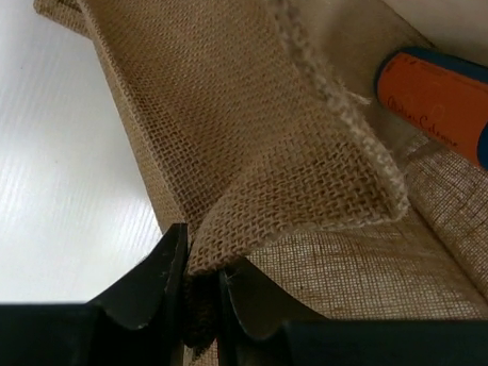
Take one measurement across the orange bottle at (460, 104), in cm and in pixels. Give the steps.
Physical size: about 5.9 cm
Edge pixels: (447, 144), (474, 63)
Apparent size = sqrt((474 - 447)^2 + (144 - 63)^2) = 85 px
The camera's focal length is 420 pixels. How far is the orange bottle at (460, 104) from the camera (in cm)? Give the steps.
Depth = focal length * physical size / apparent size = 420 * 5.9 / 85 = 29.2 cm
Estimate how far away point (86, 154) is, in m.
0.292
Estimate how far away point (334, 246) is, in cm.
28.8
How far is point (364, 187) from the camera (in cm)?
10.2
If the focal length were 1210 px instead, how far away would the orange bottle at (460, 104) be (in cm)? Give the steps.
Depth = focal length * physical size / apparent size = 1210 * 5.9 / 85 = 84.0 cm
